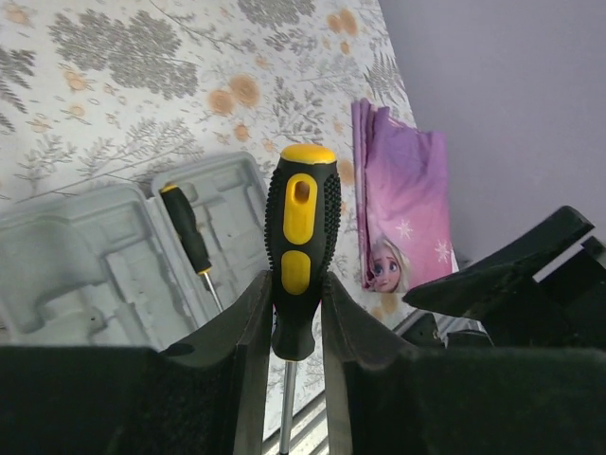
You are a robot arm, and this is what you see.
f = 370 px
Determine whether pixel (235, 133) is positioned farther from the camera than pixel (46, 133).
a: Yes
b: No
a
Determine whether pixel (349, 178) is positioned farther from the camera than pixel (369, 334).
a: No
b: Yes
b
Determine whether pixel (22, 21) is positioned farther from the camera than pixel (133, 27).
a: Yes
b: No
b
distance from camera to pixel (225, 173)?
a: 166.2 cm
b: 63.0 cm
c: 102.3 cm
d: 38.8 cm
d
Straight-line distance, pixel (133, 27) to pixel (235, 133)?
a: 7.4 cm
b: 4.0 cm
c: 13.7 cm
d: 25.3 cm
c
